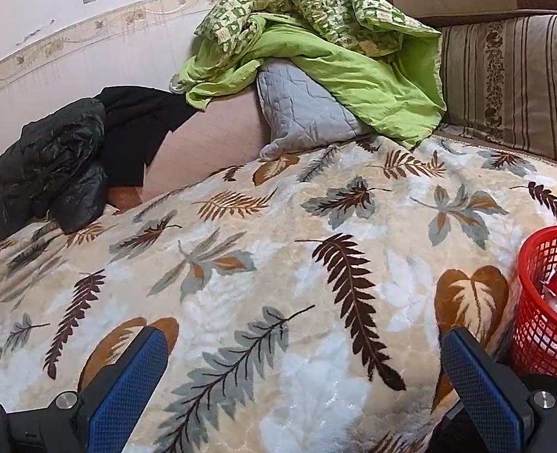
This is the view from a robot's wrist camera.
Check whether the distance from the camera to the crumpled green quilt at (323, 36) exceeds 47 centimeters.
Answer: yes
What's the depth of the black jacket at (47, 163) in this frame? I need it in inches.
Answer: Approximately 26.5 inches.
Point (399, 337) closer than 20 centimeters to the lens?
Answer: no
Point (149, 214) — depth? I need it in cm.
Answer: Looks like 67.2 centimeters.
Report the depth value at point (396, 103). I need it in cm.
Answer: Around 77.0 centimeters.
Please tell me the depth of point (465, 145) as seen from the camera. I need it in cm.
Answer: The depth is 63.8 centimeters.
